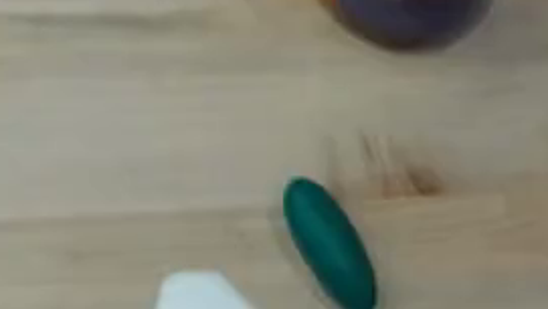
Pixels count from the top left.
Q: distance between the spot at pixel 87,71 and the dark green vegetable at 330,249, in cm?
21.9 cm
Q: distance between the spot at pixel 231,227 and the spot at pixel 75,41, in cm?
17.6 cm
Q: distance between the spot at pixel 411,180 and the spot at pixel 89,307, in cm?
21.8 cm
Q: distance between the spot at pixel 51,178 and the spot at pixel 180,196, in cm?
8.1 cm
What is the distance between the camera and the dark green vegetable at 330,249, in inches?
16.5 in
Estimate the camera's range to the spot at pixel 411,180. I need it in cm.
49.0 cm
